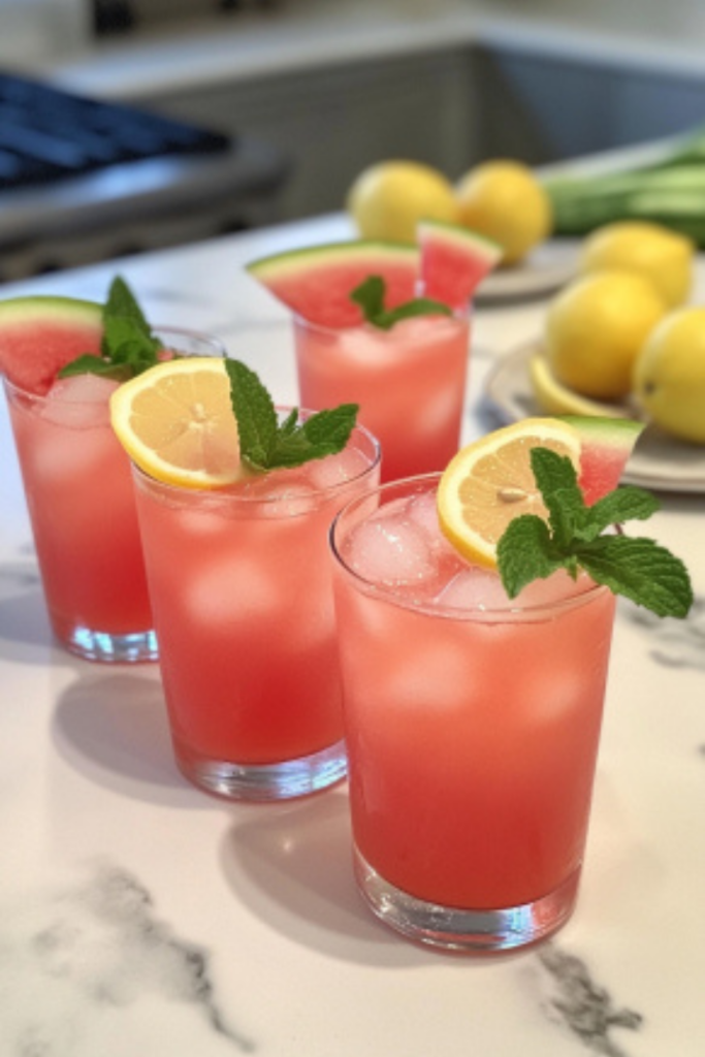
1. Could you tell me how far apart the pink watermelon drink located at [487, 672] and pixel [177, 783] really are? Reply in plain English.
Roughly 14.9 cm in a straight line.
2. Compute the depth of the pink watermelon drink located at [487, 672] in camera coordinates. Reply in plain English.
It's 61.8 cm away.
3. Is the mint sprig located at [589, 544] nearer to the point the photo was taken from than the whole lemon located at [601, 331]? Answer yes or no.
Yes.
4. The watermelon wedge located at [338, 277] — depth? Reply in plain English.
Maybe 87.2 cm.
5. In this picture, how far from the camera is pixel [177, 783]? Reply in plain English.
About 72.6 cm.
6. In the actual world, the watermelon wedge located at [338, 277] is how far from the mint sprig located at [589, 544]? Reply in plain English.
Somewhere around 27.5 cm.
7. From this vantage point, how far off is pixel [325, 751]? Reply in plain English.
Pixel [325, 751] sits about 72.4 cm away.
